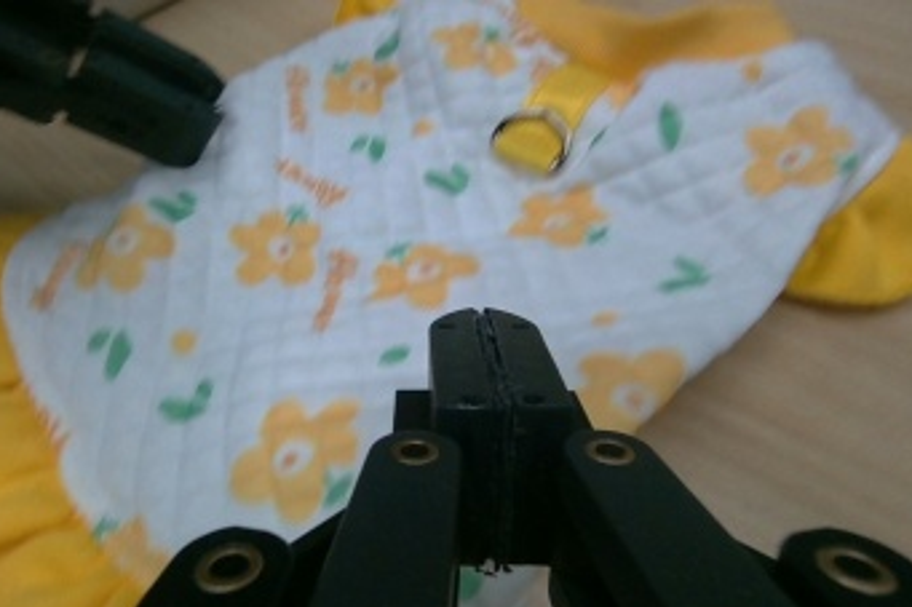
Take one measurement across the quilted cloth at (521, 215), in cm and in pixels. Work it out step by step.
Real size ≈ 25.0 cm
Opposite edges: (26, 374), (869, 104)
Size in the image = √((869 − 26)² + (374 − 104)²) = 885 px
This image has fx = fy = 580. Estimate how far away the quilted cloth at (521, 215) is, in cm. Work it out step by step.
Depth = focal length × real size / size in the image = 580 × 25.0 / 885 = 16.4 cm
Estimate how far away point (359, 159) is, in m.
0.191
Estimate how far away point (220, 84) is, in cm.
19.5
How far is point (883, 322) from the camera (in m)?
0.152
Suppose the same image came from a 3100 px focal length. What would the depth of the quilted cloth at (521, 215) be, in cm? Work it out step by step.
Depth = focal length × real size / size in the image = 3100 × 25.0 / 885 = 87.6 cm
